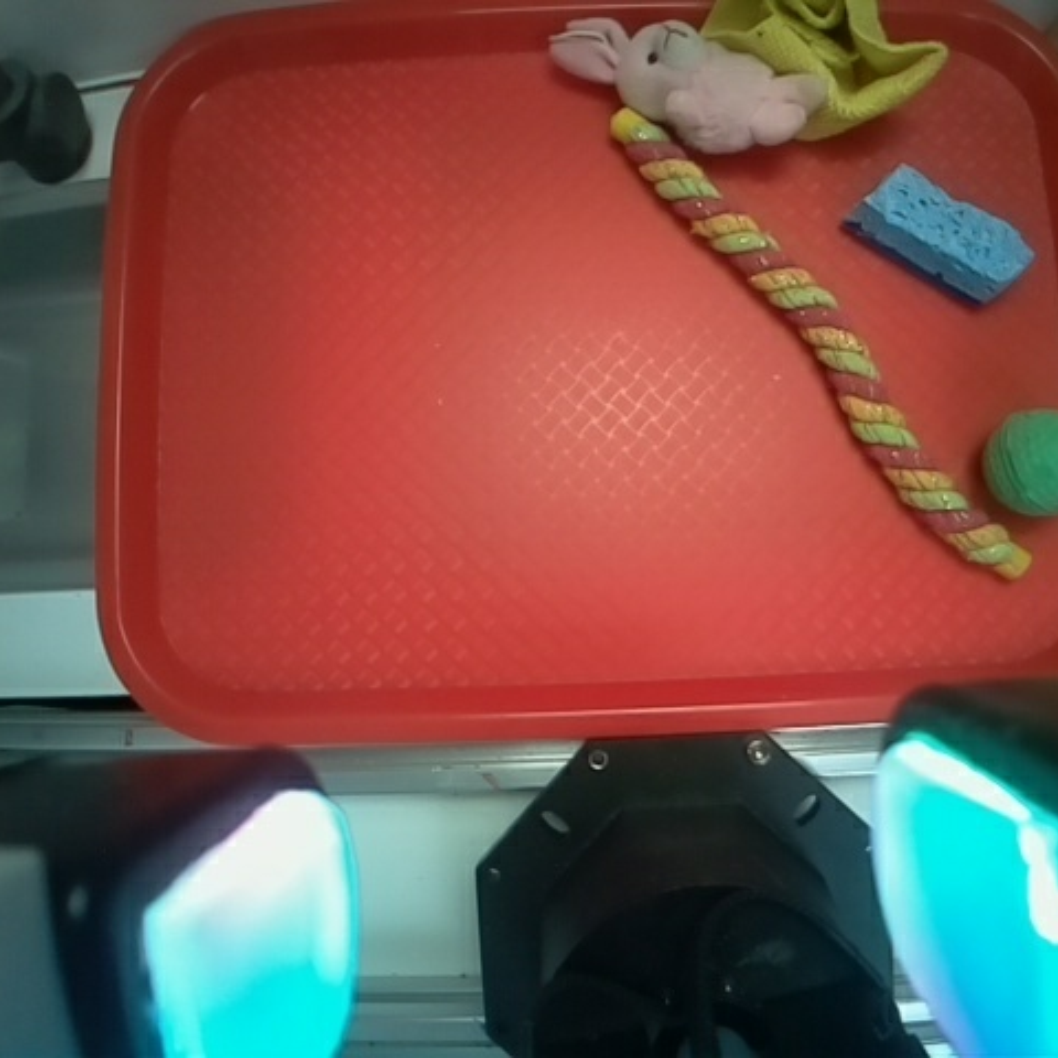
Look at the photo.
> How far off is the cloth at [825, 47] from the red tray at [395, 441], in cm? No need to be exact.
About 24cm.
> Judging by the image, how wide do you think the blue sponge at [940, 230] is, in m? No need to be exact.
About 0.03m.
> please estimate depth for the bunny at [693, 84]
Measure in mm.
About 282mm.
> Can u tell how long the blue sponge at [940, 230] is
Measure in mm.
About 68mm.
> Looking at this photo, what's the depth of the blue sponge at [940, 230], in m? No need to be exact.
About 0.29m.
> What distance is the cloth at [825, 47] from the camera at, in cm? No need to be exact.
About 28cm.
